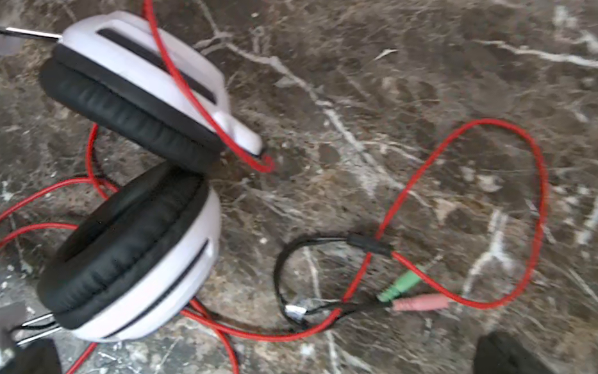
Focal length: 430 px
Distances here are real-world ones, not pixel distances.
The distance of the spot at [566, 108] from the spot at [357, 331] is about 8.2 inches.
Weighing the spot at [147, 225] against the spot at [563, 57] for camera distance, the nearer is the spot at [147, 225].
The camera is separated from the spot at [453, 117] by 12.3 inches.
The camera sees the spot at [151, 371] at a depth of 11.4 inches.
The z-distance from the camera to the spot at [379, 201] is 12.0 inches.
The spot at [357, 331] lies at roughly 11.7 inches from the camera.
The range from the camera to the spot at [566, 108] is 12.5 inches.
